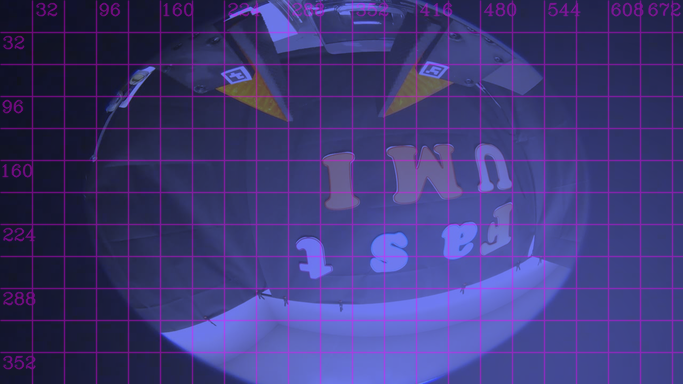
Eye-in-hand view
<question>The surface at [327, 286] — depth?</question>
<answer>910 millimetres</answer>
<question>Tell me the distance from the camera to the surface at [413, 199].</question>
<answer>808 millimetres</answer>
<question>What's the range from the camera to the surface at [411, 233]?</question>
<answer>816 millimetres</answer>
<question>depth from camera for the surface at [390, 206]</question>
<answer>832 millimetres</answer>
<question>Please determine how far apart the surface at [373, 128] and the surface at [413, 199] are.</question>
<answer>457 millimetres</answer>
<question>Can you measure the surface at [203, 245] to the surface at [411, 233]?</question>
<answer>1159 millimetres</answer>
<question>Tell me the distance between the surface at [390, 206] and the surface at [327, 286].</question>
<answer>680 millimetres</answer>
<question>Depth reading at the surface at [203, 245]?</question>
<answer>725 millimetres</answer>
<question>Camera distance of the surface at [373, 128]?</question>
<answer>846 millimetres</answer>
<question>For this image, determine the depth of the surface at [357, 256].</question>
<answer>868 millimetres</answer>
